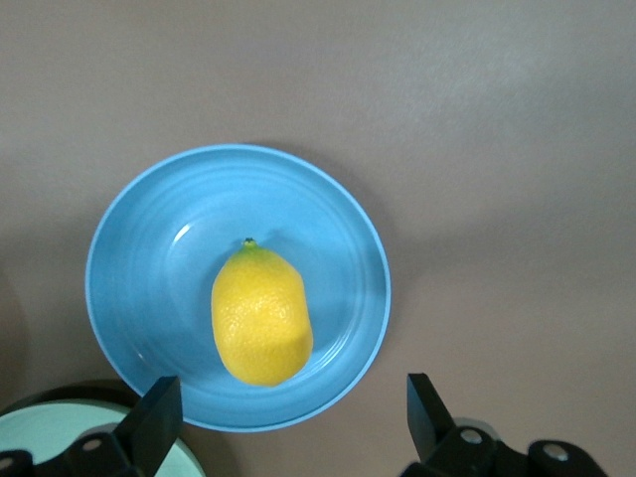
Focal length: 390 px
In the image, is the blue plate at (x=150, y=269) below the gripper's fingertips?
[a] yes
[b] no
b
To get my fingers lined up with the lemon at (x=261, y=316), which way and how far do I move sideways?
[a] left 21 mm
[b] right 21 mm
a
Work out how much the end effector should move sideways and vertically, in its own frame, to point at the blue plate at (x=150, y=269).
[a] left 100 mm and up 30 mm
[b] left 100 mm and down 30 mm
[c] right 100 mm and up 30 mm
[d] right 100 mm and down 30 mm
a
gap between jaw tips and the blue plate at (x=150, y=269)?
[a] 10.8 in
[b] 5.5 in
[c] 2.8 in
b
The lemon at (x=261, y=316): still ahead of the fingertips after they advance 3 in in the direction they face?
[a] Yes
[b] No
b
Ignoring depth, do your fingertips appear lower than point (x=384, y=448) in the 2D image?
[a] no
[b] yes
a
